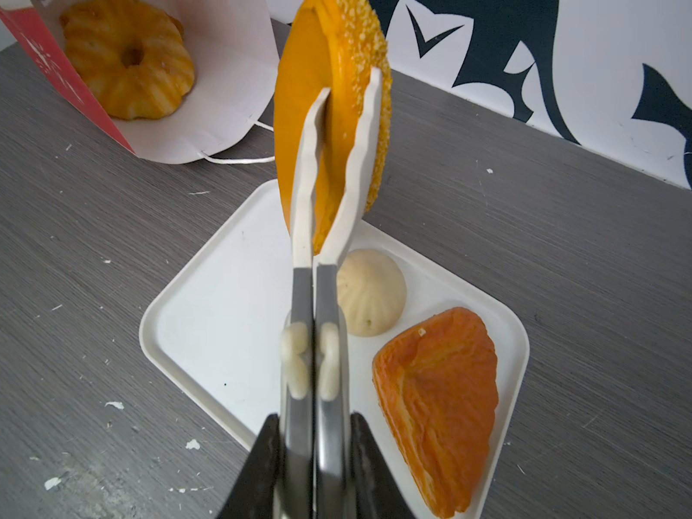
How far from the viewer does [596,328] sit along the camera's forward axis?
31.3 centimetres

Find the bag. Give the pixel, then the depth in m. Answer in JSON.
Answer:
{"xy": [228, 104], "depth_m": 0.379}

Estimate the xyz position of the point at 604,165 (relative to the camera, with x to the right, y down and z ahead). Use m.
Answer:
(0.332, -0.114, 0.418)

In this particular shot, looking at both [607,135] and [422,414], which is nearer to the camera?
[422,414]

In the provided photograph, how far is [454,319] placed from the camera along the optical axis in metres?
0.269

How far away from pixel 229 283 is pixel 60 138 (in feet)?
1.009

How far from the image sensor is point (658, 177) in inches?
17.35

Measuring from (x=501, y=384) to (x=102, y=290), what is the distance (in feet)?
1.266

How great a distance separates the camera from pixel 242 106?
1.240 feet

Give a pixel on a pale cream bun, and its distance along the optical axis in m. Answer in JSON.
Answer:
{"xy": [372, 292], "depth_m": 0.251}

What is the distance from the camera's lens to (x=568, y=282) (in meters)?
0.333

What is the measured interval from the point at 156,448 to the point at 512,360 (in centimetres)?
31.3

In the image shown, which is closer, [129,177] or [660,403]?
[660,403]

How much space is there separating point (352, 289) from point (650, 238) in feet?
1.191

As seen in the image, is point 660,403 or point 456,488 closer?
point 456,488

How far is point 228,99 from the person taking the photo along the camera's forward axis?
1.249 feet

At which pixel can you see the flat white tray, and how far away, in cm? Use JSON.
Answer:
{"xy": [219, 332], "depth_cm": 26.0}

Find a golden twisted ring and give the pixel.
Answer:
(129, 61)

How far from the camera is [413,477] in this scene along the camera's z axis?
0.228 metres

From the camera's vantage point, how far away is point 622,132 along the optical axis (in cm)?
43.1

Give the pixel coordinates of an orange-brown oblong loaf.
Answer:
(309, 99)

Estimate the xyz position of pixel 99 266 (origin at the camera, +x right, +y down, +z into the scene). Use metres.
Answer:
(-0.255, 0.006, 0.274)
